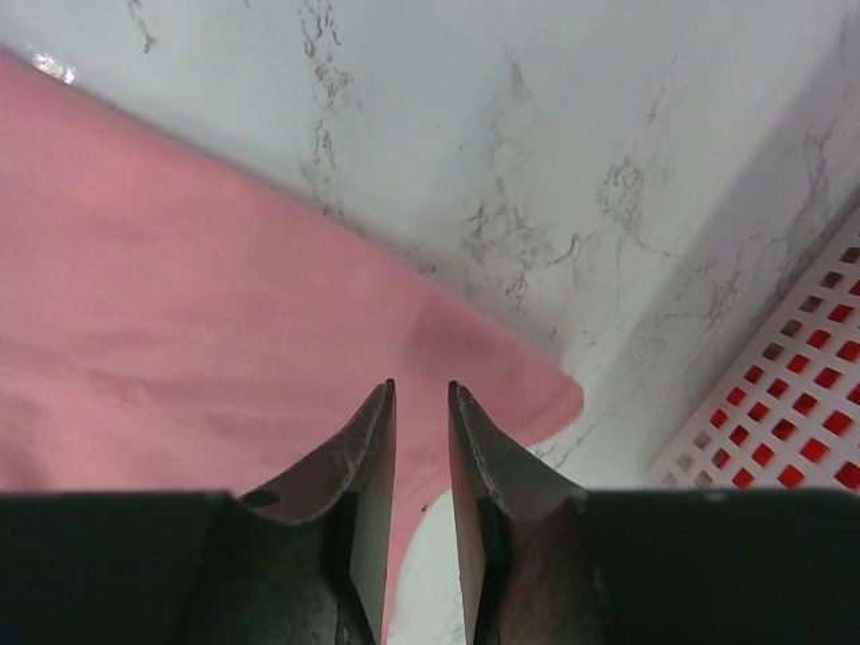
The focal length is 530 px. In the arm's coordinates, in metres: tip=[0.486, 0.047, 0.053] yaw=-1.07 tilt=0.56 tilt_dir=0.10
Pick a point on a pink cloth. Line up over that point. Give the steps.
Pink cloth: pixel (195, 328)
Spot straight below the gripper: (398, 352)
Offset right in the image ≈ -0.064 m
Offset up in the image ≈ 0.013 m
Image right, in the arm's axes = (cos(yaw), sin(yaw)) = (cos(-1.07), sin(-1.07)) = (0.480, -0.877)
Image up, in the arm's axes = (-sin(yaw), cos(yaw)) = (0.877, 0.480)
Move = offset right × image right + offset up × image up = -0.064 × (0.480, -0.877) + 0.013 × (0.877, 0.480) = (-0.019, 0.062) m
Target = tip + move = (0.486, 0.047) + (-0.019, 0.062) = (0.467, 0.109) m
Length of the move = √((-0.019)² + 0.062²) = 0.065 m
Lined up before moving (within 0.02 m)? 0.065 ≥ 0.02, so no
